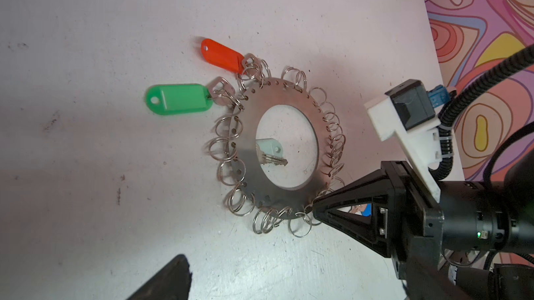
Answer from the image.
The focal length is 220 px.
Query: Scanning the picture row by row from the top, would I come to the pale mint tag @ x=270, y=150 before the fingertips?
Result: yes
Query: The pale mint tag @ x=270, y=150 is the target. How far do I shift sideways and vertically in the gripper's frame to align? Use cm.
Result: 2.5 cm left / 2.0 cm down
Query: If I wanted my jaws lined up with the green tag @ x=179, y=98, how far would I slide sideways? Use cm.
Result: 9.2 cm left
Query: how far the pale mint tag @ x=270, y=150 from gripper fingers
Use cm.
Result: 14.1 cm
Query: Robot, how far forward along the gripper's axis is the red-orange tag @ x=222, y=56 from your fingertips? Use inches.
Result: 5.9 in
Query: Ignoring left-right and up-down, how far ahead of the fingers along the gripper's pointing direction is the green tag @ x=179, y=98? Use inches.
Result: 4.4 in
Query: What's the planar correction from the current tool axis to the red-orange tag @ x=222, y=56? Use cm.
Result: 6.5 cm left / 6.3 cm up
